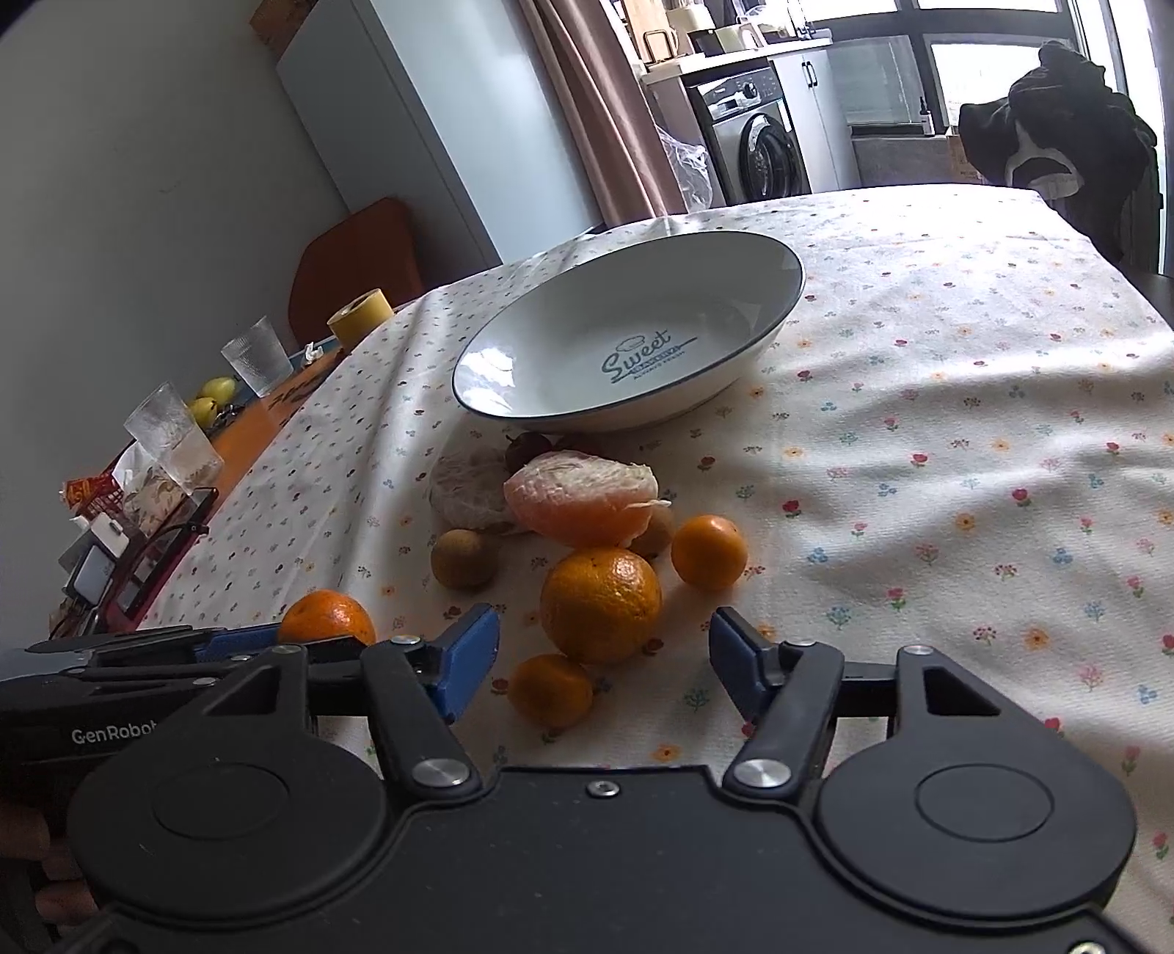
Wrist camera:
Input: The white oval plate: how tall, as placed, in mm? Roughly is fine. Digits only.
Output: 38
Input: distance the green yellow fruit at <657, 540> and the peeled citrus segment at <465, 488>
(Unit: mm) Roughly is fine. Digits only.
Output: 103
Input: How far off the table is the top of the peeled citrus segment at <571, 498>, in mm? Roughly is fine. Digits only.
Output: 39
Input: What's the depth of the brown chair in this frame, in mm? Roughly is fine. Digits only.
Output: 1105
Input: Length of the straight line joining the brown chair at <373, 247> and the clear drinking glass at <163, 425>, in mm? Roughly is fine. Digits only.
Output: 817
